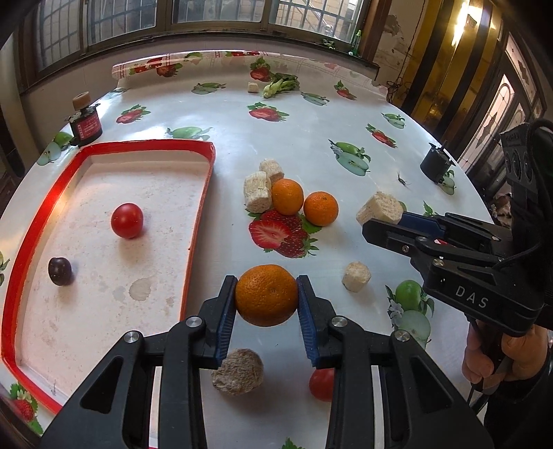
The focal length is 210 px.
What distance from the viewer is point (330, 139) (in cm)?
33.7

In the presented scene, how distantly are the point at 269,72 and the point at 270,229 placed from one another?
20.63 inches

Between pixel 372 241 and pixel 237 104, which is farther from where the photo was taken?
pixel 237 104

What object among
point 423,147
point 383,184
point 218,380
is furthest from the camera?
point 423,147

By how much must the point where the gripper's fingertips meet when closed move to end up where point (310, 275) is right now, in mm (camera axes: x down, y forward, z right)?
(9, 53, 41)

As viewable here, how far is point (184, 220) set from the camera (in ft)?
0.642

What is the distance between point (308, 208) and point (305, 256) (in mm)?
47

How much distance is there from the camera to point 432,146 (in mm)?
321

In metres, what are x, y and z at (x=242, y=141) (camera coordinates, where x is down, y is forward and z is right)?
(-0.122, 0.288, -0.033)

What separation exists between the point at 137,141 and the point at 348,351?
0.286 metres

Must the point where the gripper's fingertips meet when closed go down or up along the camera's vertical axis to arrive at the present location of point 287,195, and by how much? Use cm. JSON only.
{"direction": "up", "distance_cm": 6.4}

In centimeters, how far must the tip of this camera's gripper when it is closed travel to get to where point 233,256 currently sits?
6.1

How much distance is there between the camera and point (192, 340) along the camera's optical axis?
2.79 inches

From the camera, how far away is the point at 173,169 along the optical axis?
0.233 metres

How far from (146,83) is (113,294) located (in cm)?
56.4

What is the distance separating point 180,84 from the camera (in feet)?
1.403

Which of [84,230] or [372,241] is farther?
[84,230]

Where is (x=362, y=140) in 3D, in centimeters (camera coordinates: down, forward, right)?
(-16.8, 36.2, 18.9)

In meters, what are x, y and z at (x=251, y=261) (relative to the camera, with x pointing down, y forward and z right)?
(0.030, 0.184, -0.012)

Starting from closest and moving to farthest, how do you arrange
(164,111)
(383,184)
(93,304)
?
(93,304) < (383,184) < (164,111)

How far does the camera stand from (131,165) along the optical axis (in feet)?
0.752

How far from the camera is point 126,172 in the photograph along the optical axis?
221mm

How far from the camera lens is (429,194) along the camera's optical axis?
0.304 meters

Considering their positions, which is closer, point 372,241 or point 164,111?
point 372,241

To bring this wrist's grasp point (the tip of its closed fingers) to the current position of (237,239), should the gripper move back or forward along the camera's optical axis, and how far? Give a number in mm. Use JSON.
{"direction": "forward", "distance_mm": 64}

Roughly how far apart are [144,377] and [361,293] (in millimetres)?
184

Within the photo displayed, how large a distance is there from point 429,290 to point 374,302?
0.101m
